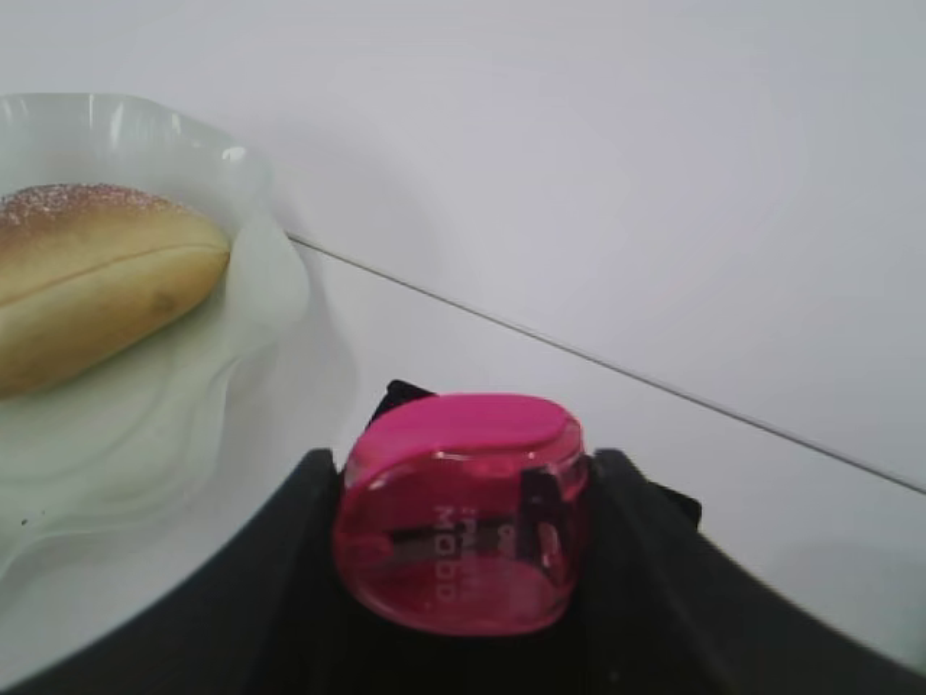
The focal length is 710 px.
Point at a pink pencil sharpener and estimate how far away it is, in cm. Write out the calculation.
Pixel: (459, 529)
Edge pixels: (451, 634), (468, 394)
Size in the image = √((468 − 451)² + (634 − 394)²) = 241 px
Actual size ≈ 3.8 cm
Distance = focal length × actual size / size in the image = 710 × 3.8 / 241 = 11.2 cm
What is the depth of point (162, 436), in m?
0.274
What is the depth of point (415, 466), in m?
0.104
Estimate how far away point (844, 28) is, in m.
0.390
